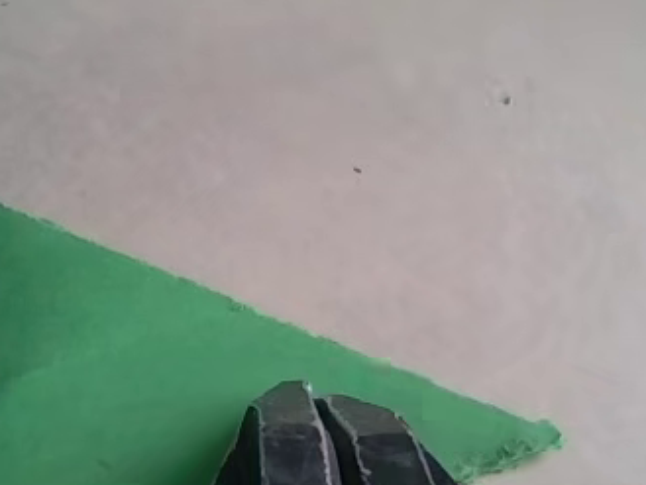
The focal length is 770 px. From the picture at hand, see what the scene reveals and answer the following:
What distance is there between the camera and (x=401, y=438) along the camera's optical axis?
0.263 feet

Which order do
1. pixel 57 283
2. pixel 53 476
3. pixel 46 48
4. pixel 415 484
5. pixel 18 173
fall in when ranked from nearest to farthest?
pixel 415 484, pixel 53 476, pixel 57 283, pixel 18 173, pixel 46 48

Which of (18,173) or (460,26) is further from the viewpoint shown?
(460,26)

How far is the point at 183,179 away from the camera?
144 mm

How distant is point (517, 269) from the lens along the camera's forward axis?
0.128m

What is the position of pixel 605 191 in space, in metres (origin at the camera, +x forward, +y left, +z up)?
(0.140, -0.050, 0.009)

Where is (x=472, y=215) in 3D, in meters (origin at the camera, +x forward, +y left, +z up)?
(0.137, -0.026, 0.004)

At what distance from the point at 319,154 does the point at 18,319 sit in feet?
0.207

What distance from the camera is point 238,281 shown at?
0.127 meters

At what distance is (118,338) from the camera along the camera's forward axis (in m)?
0.117

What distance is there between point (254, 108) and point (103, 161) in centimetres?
3.2

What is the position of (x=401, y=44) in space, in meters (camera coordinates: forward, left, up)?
(0.170, -0.016, 0.042)

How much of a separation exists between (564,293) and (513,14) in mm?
76

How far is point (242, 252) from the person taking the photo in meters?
0.131

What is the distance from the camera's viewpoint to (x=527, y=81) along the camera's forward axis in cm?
16.1

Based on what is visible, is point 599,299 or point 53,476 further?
point 599,299

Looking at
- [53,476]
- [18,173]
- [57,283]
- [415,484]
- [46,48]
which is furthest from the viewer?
[46,48]

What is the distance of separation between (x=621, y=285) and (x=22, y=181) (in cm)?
10.8

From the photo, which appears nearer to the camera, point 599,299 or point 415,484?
point 415,484

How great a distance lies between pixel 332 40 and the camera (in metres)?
0.173

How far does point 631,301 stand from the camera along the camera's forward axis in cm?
12.4

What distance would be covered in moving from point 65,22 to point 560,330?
130 mm

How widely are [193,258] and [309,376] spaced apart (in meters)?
0.031
